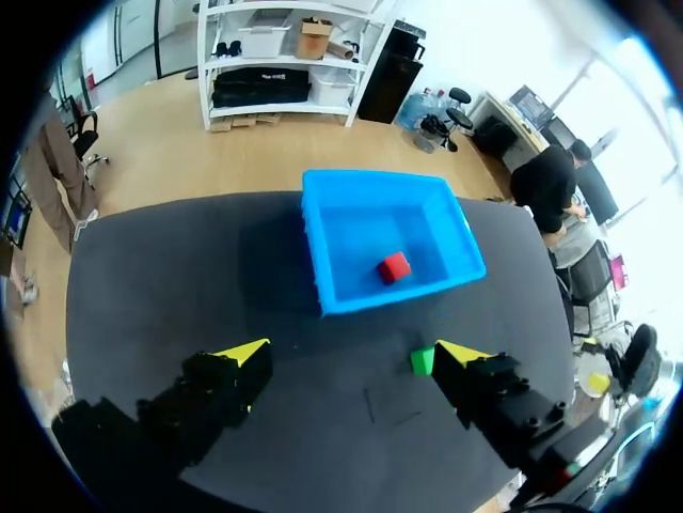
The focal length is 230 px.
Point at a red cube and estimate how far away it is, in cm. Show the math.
Location: (394, 267)
Endpoints: (380, 275), (407, 261)
Size in pixels = sqrt((407 - 380)^2 + (275 - 261)^2) = 30 px
True size ≈ 3.9 cm
Distance = focal length * true size / size in pixels = 230 * 3.9 / 30 = 29.9 cm
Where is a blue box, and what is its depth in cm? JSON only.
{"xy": [320, 267], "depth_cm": 20.8}
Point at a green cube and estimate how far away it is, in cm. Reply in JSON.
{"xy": [422, 360], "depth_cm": 25.0}
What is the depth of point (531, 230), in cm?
51.9
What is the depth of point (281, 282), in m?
0.26
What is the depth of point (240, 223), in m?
0.28
